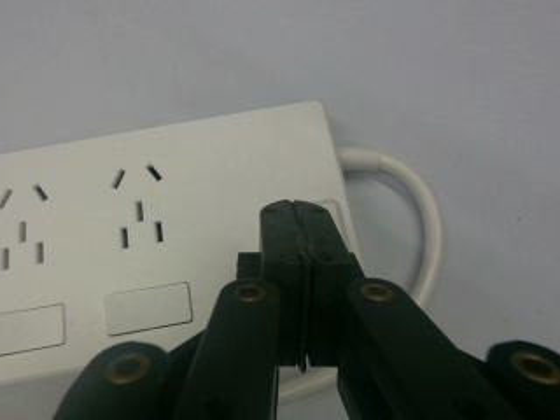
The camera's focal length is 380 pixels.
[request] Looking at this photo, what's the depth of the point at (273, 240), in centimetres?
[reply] 8.6 centimetres.
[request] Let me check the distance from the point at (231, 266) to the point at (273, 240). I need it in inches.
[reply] 2.1 inches.
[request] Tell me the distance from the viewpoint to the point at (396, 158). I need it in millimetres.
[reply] 163 millimetres.
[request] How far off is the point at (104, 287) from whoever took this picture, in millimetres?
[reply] 131 millimetres.
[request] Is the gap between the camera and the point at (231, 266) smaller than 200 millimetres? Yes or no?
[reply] Yes.
